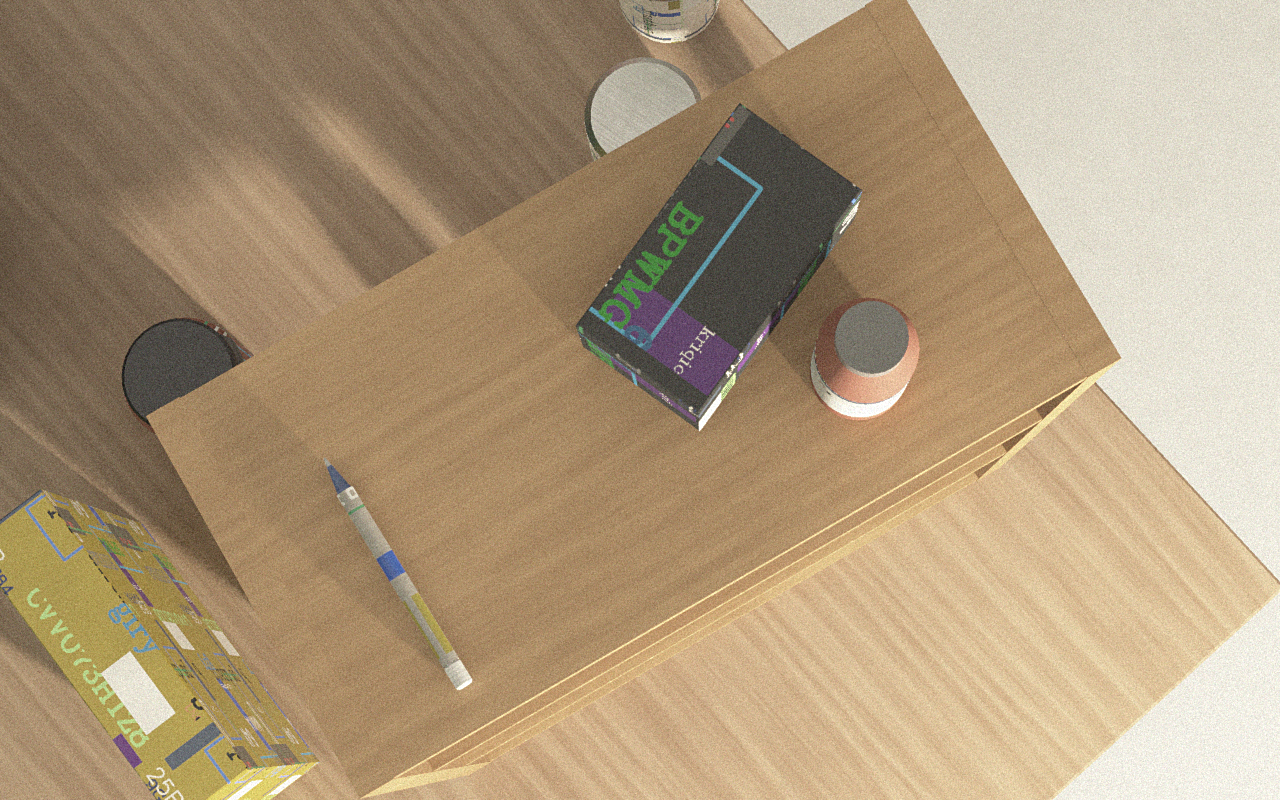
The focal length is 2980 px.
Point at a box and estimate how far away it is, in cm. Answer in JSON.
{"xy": [719, 266], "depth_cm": 126.9}
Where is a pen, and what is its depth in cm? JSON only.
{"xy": [399, 580], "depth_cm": 132.5}
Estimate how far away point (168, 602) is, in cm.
178.1
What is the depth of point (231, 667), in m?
1.834
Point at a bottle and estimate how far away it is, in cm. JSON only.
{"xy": [863, 358], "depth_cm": 121.5}
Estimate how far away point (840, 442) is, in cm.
133.5
